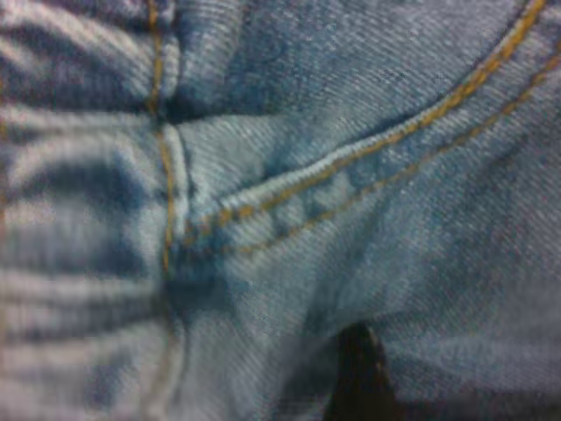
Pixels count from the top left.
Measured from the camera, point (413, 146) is 11.6 cm away.
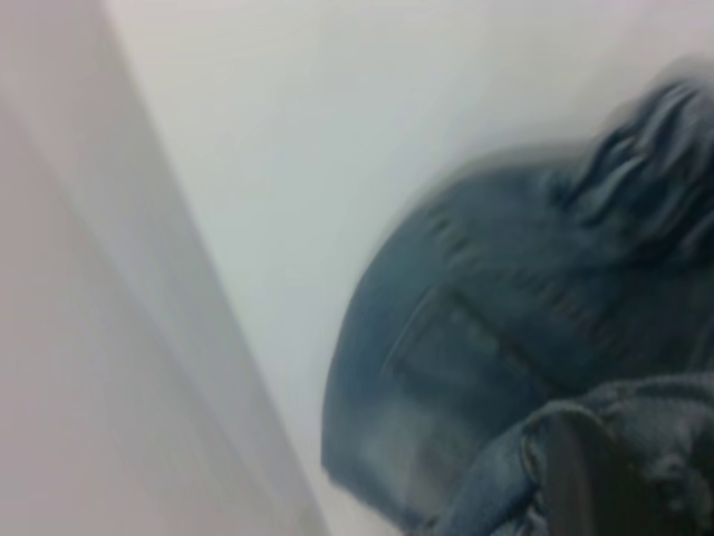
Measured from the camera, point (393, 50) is 20.0 cm away.
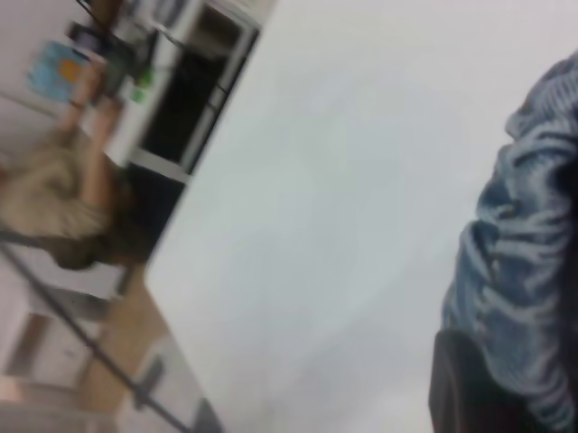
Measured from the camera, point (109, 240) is 203.5 cm away.
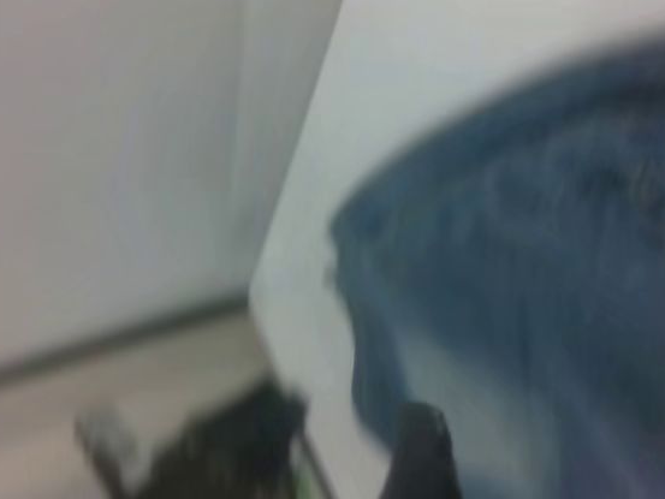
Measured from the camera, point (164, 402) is 114.1 cm away.
